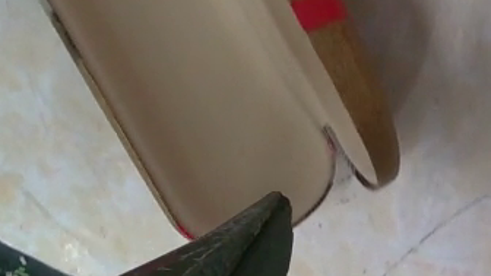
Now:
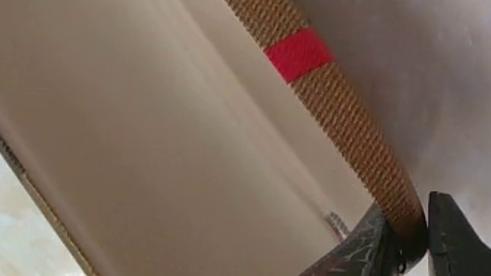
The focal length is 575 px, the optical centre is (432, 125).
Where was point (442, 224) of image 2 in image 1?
on the gripper
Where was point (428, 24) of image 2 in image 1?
out of view
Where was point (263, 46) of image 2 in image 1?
moved
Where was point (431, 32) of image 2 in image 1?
out of view
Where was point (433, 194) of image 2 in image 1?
on the gripper
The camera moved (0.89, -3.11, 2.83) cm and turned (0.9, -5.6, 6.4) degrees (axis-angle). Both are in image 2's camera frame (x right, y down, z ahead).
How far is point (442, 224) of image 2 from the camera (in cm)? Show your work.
Same point in image 1: it moves with the camera, so can't triangulate
Estimated depth ≈ 11.7 cm
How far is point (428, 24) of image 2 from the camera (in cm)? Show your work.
Same point in image 1: out of view, so can't triangulate
Estimated depth ≈ 16.4 cm
